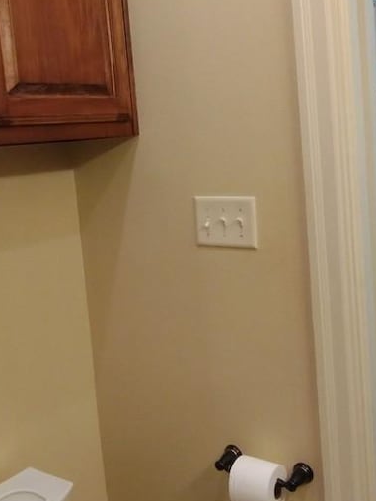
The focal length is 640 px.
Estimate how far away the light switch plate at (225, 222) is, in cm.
145.8
